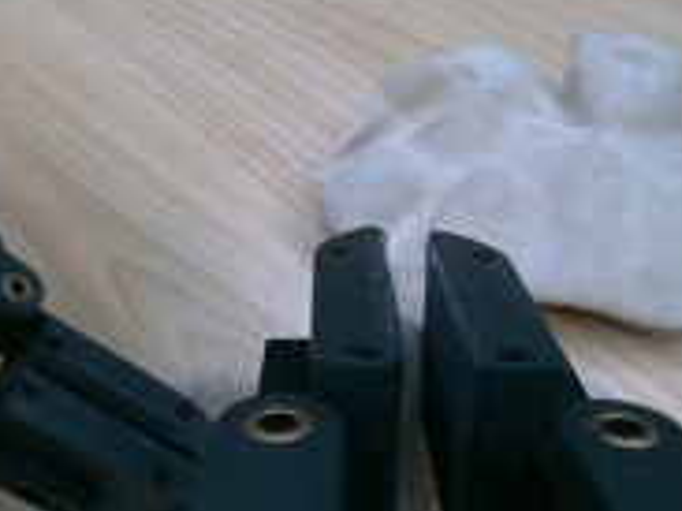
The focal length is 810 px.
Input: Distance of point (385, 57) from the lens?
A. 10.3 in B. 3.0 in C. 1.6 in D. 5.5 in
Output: A. 10.3 in
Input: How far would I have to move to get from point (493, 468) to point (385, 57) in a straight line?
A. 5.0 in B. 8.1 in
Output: B. 8.1 in
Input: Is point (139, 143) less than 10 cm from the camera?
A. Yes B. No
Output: B. No
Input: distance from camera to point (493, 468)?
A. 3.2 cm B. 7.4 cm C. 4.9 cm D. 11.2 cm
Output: B. 7.4 cm
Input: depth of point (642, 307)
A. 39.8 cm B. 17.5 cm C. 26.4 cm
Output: B. 17.5 cm
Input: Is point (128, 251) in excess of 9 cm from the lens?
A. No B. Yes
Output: B. Yes
